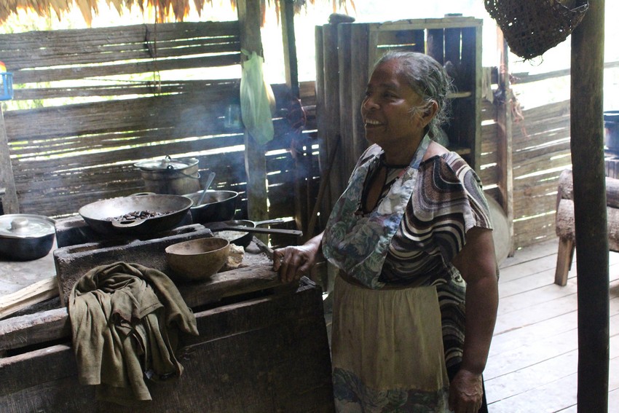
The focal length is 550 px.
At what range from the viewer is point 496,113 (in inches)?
218

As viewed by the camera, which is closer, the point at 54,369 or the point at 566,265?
the point at 54,369

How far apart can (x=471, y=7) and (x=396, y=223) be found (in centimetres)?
734

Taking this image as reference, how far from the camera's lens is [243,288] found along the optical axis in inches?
87.2

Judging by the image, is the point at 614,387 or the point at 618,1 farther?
the point at 618,1

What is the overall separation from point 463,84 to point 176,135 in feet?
7.63

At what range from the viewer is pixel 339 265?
80.0 inches

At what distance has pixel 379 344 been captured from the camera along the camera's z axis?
1959mm

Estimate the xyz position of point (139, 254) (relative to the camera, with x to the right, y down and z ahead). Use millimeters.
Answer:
(-685, 194, 2227)

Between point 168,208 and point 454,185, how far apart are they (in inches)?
57.7

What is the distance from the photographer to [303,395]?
2273mm

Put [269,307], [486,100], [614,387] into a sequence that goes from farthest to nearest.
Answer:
[486,100]
[614,387]
[269,307]

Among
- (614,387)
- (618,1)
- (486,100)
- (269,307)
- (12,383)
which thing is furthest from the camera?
(618,1)

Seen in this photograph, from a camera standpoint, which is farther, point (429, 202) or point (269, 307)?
point (269, 307)

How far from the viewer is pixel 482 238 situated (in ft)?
5.85

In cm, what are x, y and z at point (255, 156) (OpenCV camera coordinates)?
(-44, -41, 457)

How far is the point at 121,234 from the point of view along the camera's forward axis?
7.64 feet

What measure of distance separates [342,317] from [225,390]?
0.53 metres

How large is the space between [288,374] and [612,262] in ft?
14.1

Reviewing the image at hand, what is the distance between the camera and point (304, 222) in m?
4.96

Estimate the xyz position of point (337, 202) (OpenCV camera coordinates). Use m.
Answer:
(0.11, -0.01, 2.20)

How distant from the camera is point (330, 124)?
4.55 m

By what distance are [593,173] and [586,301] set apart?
48 centimetres
